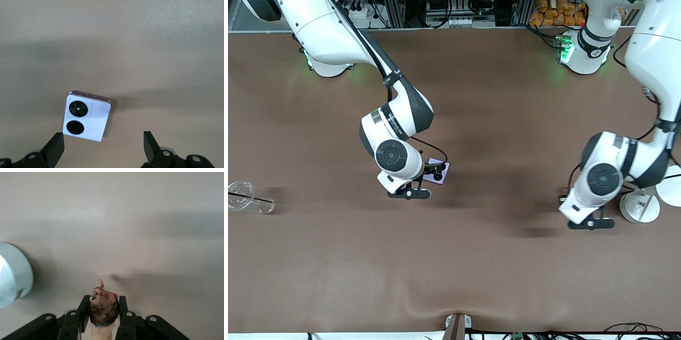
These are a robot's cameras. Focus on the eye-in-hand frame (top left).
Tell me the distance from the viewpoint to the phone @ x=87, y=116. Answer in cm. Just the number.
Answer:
22.8
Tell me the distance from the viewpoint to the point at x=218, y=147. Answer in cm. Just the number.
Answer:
26.4
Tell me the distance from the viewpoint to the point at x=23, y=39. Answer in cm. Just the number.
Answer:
20.2
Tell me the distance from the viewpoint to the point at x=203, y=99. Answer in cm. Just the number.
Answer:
22.8
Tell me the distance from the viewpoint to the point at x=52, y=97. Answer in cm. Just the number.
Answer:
23.8
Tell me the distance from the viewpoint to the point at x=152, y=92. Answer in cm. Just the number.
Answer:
22.8
